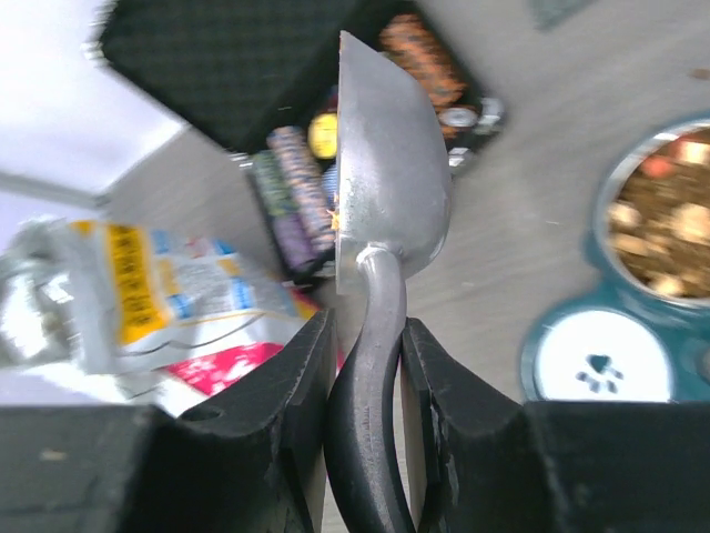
[INFO] the spot at x=151, y=261 depth from viewpoint: 42.5 cm.
[INFO] less depth (the spot at x=315, y=380 vs the spot at x=480, y=363): The spot at x=315, y=380.
[INFO] farther object (the spot at x=133, y=63 | the spot at x=518, y=305): The spot at x=133, y=63.
[INFO] distance camera to the spot at x=334, y=403: 11.1 cm.
[INFO] the spot at x=615, y=274 distance to camera: 31.8 cm.
[INFO] line length the spot at x=315, y=380 to the spot at x=518, y=305: 35.5 cm.
